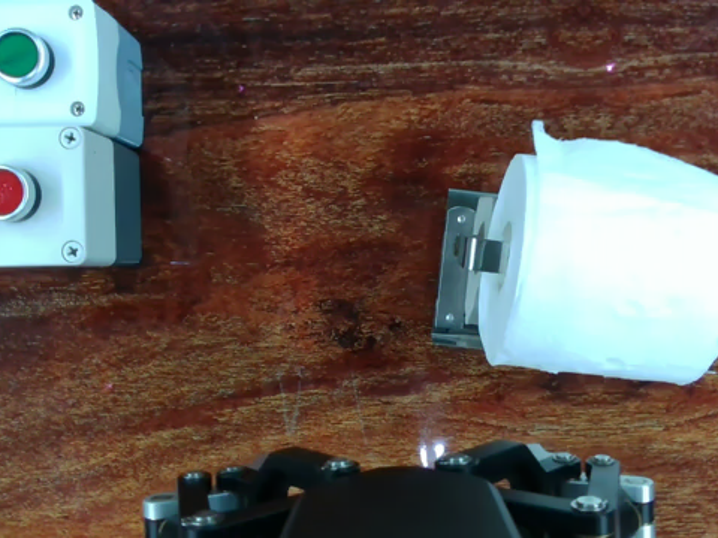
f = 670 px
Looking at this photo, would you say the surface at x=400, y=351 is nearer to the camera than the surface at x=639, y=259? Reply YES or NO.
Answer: NO
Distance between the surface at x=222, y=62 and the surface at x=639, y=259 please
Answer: 291 mm
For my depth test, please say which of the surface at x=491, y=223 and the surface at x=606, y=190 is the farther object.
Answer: the surface at x=491, y=223
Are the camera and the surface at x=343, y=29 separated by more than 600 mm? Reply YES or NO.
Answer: NO
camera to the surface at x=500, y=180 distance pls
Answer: 443 mm
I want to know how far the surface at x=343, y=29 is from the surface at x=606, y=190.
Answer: 212 mm
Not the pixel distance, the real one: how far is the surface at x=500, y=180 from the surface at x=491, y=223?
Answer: 36 mm
